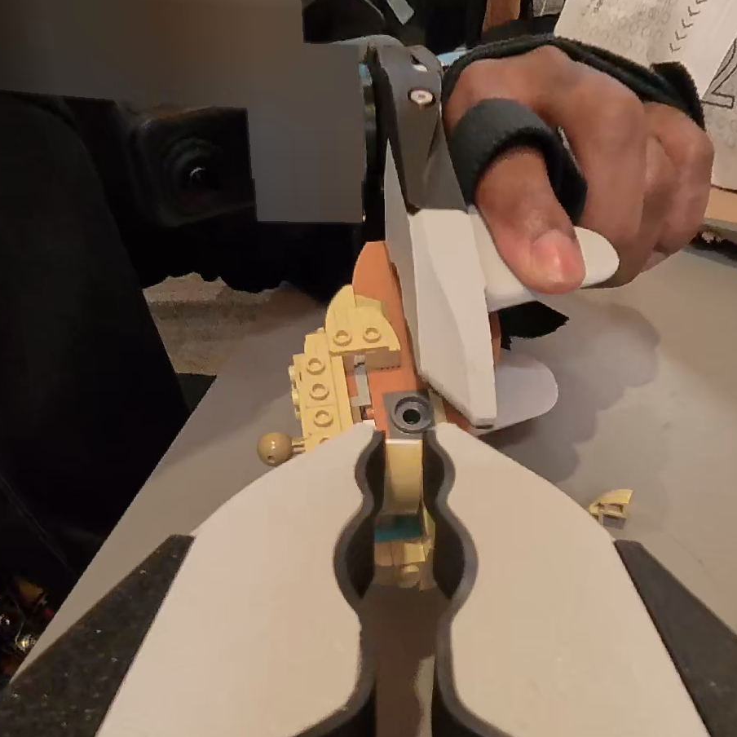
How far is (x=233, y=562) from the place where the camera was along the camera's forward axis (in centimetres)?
8.8

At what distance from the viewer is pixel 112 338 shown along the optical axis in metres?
0.335

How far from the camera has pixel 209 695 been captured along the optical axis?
0.068 metres

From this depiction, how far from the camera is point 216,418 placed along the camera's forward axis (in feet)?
1.080

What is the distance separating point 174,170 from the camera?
241 millimetres

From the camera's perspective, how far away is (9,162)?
292 mm

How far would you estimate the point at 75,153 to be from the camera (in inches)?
12.74

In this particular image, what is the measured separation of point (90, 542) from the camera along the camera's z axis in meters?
0.290

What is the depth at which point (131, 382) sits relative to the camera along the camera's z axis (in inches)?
13.57
